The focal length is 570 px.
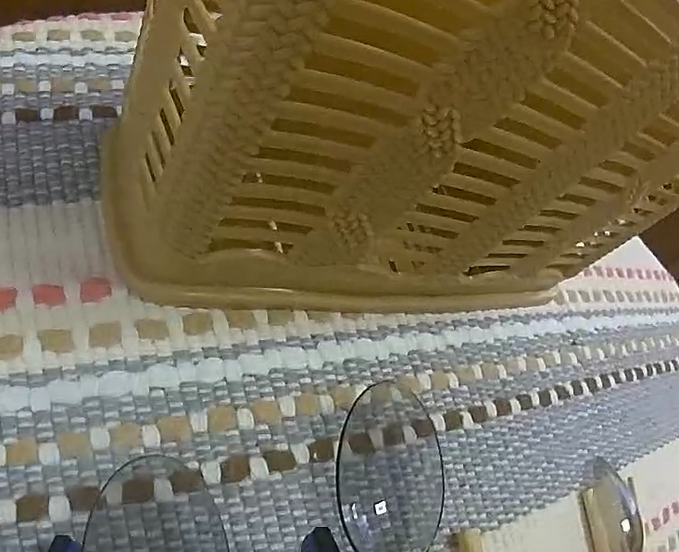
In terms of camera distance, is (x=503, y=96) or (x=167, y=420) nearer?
(x=503, y=96)

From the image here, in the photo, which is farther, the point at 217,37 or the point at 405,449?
the point at 405,449

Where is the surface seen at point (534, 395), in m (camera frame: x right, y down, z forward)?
(0.077, 0.042, 0.208)

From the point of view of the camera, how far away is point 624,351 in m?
0.263

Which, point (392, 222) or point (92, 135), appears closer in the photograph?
point (392, 222)

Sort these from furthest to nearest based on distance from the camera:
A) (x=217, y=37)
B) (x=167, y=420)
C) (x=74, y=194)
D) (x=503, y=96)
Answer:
(x=74, y=194) > (x=167, y=420) > (x=503, y=96) > (x=217, y=37)

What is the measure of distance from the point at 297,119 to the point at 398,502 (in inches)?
4.29

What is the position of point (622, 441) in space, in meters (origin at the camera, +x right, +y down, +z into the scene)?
(0.132, 0.065, 0.230)

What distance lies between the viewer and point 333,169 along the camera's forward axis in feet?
0.407

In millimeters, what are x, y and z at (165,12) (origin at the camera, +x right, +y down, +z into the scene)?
(-33, -59, 111)

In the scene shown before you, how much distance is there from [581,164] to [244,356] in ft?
0.347

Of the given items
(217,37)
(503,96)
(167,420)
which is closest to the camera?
(217,37)

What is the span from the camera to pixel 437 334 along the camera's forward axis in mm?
196

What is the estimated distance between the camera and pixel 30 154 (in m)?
0.155

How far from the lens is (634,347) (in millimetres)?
271

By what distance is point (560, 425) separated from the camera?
8.25 inches

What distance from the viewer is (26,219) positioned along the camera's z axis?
14.4 cm

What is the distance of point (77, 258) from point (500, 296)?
153 millimetres

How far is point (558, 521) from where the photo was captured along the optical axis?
18.6 centimetres

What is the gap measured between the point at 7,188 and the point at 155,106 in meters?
0.061

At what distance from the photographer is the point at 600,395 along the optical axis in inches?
9.20

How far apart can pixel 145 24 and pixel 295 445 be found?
11.7 cm

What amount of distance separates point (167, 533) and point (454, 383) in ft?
0.356
